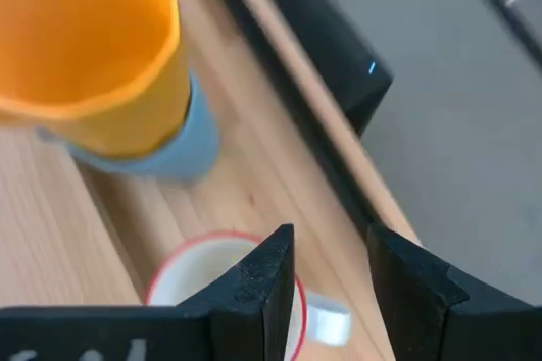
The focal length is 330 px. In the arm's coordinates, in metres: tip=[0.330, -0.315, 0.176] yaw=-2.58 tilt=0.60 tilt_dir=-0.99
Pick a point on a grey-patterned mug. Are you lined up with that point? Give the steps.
Grey-patterned mug: at (196, 271)
Where the gripper would land if lowered vertically: (317, 249)
Offset right in the picture: about -0.070 m
Offset up in the picture: about -0.015 m
Picture right, in the arm's axes = (cos(yaw), sin(yaw)) = (cos(-2.58), sin(-2.58)) = (-0.846, -0.533)
Picture up, in the arm's axes = (-sin(yaw), cos(yaw)) = (0.533, -0.846)
Move = offset right * picture right + offset up * picture up = -0.070 * (-0.846, -0.533) + (-0.015) * (0.533, -0.846) = (0.051, 0.050) m
New position = tip + move = (0.330, -0.315) + (0.051, 0.050) = (0.381, -0.265) m
Distance to move = sqrt(0.051^2 + 0.050^2) = 0.071 m
Lined up (within 0.02 m)? 0.071 >= 0.02, so no
